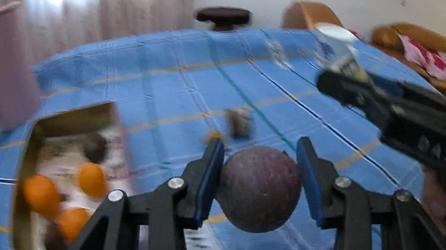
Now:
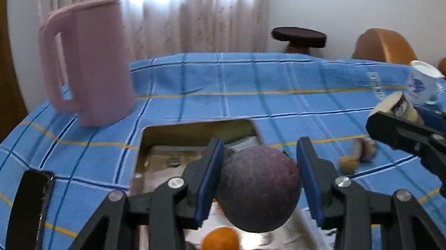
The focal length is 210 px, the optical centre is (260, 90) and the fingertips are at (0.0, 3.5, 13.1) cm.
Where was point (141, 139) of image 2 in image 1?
[31, 132]
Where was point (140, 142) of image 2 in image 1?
[30, 136]
